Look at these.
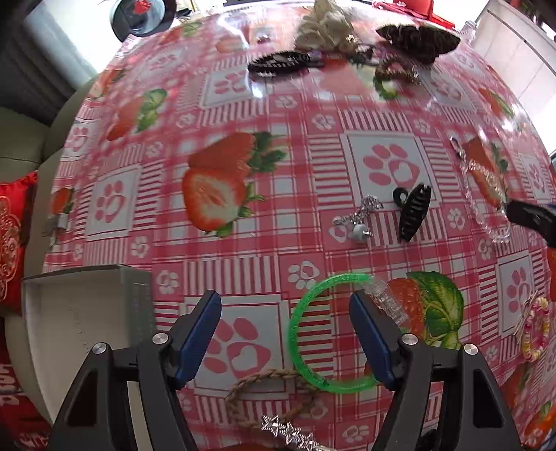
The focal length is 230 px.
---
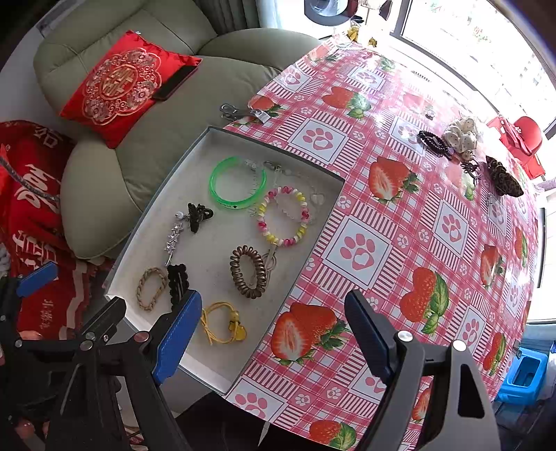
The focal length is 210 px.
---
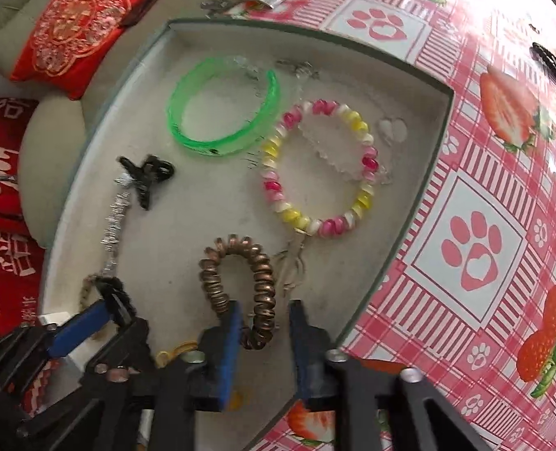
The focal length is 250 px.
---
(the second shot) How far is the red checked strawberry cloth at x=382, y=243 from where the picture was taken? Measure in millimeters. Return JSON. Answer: {"result_mm": 252}
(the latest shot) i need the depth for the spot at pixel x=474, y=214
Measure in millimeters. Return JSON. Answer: {"result_mm": 116}
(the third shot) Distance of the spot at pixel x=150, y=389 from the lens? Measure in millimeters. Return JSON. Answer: {"result_mm": 61}
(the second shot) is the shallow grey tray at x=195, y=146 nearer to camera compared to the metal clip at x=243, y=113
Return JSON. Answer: {"result": true}
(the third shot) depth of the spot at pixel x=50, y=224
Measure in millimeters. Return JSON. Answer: {"result_mm": 328}
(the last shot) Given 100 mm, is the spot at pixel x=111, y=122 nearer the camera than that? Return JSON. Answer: {"result": false}
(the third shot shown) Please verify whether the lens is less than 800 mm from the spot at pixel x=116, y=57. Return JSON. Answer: {"result": true}
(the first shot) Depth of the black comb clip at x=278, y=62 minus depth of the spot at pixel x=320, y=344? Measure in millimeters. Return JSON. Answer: {"result_mm": 70}
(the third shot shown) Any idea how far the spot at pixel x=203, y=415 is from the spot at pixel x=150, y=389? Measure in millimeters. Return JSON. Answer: {"result_mm": 117}
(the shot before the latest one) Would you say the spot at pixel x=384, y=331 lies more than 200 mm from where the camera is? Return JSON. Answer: {"result": false}
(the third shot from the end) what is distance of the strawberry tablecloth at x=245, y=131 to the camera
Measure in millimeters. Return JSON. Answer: {"result_mm": 178}
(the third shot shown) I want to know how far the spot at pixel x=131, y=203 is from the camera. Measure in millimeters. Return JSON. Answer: {"result_mm": 162}
